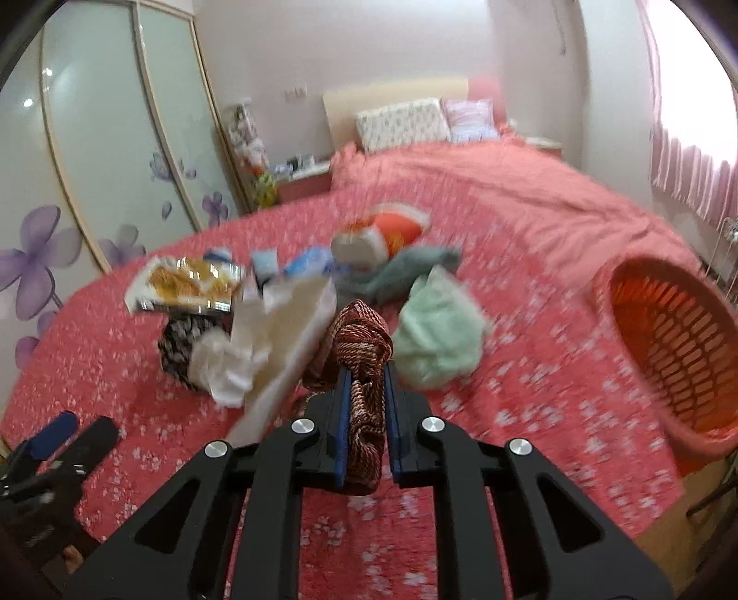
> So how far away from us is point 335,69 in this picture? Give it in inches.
Point 335,69 sits about 63.5 inches away.
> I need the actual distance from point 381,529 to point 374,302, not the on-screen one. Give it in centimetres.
Around 16.6 centimetres, point to point.
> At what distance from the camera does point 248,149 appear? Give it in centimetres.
The depth is 177.8 centimetres.
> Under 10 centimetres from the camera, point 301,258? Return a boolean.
false
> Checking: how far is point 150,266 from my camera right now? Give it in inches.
Somewhere near 9.0 inches.
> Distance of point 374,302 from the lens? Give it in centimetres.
I'd estimate 23.1 centimetres.
